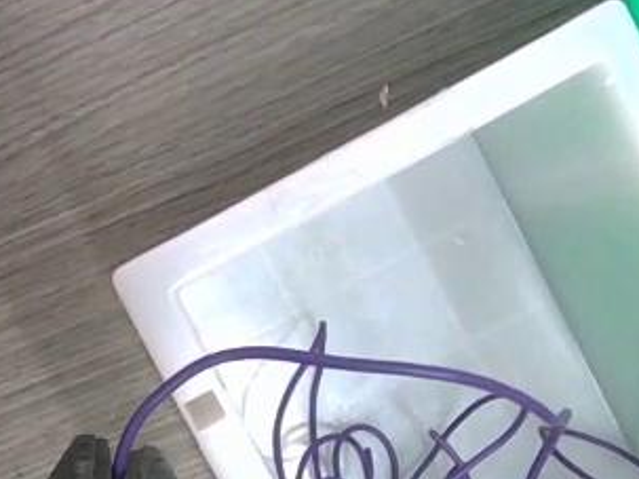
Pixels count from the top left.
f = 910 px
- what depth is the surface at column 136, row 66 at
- 26.6 centimetres from the camera.
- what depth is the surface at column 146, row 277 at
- 18.8 centimetres from the camera.
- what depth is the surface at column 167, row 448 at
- 26.4 centimetres from the camera.
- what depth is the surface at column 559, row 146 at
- 23.6 centimetres from the camera.
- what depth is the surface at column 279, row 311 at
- 26.9 centimetres from the camera.
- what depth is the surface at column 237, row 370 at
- 26.6 centimetres from the camera.
